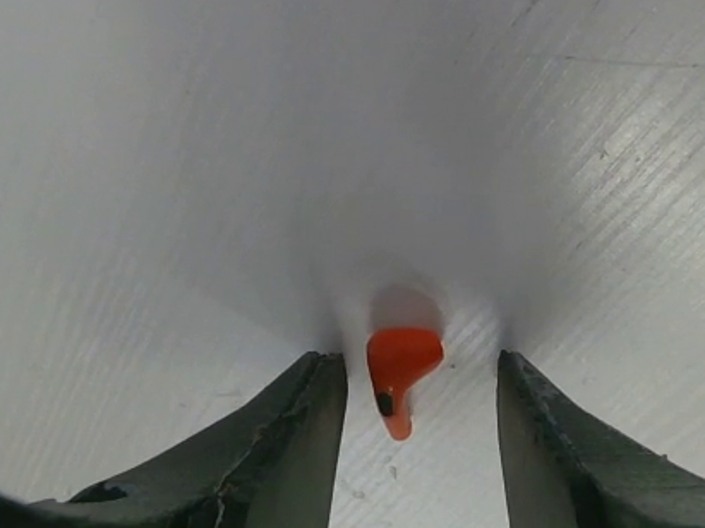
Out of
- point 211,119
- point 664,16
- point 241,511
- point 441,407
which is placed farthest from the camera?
point 441,407

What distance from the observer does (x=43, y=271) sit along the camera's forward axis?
5.95 inches

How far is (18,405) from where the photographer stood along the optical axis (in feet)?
0.565

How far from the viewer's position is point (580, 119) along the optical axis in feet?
0.386

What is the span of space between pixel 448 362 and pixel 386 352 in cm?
1.4

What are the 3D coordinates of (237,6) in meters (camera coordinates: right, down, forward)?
(-0.019, -0.044, 0.118)

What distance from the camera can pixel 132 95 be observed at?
0.128 meters

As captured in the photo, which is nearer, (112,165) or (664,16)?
(664,16)

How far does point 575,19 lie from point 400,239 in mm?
51

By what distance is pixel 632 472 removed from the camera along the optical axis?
0.251ft

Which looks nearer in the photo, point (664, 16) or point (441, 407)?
point (664, 16)

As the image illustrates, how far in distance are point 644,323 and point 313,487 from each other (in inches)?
2.97

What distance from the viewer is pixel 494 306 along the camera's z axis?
0.139 metres

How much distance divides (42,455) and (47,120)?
9.3 cm

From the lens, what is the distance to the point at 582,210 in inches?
4.95

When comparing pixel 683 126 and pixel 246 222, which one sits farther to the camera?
pixel 246 222

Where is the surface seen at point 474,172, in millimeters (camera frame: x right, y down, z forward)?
(23, -17, 125)

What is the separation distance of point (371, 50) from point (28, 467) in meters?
0.142

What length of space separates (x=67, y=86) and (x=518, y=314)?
0.098m

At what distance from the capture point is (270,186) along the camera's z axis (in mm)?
133

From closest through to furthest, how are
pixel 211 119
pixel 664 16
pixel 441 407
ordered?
pixel 664 16
pixel 211 119
pixel 441 407

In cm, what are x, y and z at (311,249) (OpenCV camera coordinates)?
(-0.8, -0.3, 13.9)

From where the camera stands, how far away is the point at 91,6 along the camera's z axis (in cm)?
12.2
